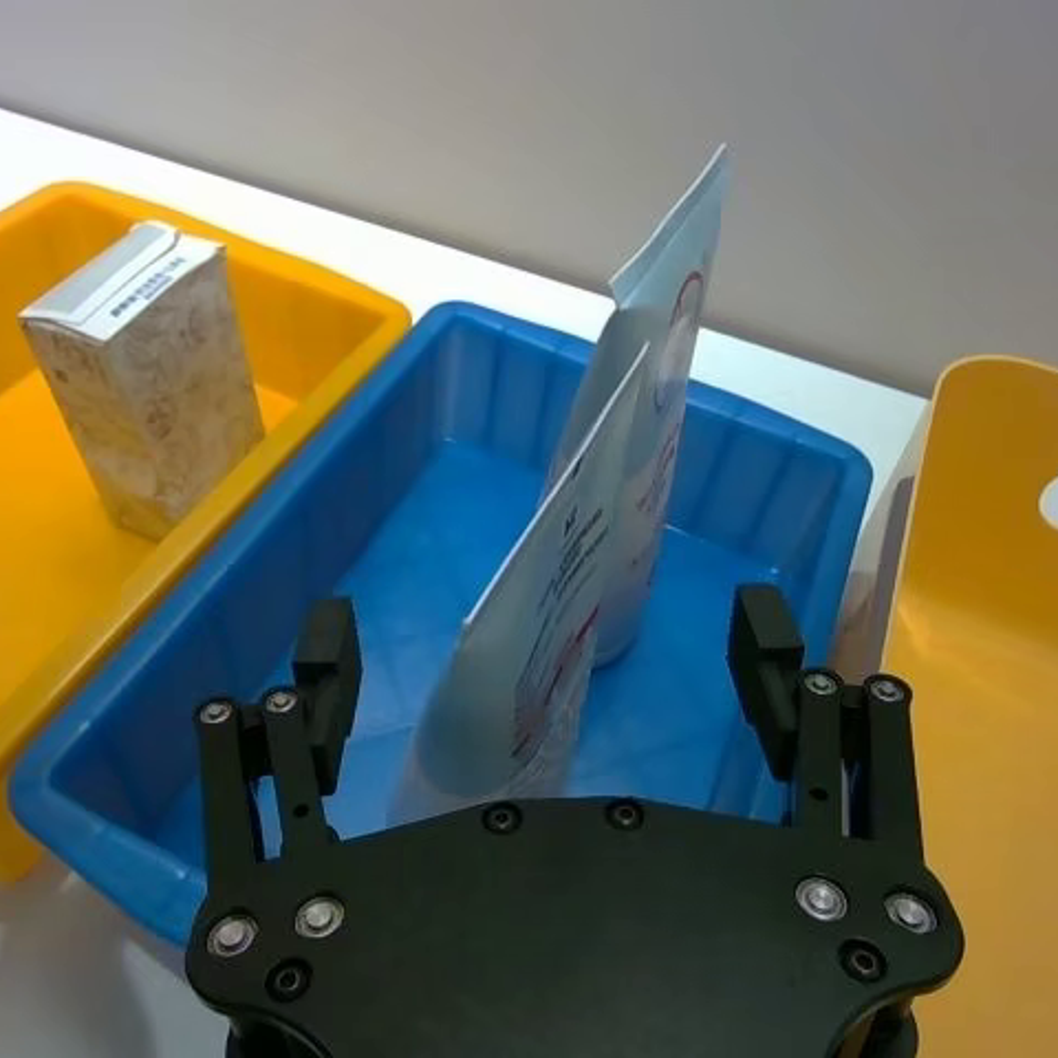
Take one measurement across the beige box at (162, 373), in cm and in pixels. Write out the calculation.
Physical span ≈ 6.4 cm
Edge pixels: (64, 419), (238, 339)
Span in the image = √((238 − 64)² + (419 − 339)²) = 192 px
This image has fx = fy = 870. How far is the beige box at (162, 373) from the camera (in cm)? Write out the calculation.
Depth = focal length × physical span ÷ span in the image = 870 × 6.4 ÷ 192 = 29.0 cm
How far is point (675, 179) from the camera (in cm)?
42.2
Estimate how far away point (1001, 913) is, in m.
0.282
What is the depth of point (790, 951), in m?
0.099
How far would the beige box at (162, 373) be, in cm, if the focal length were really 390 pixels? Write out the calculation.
Depth = focal length × physical span ÷ span in the image = 390 × 6.4 ÷ 192 = 13.0 cm
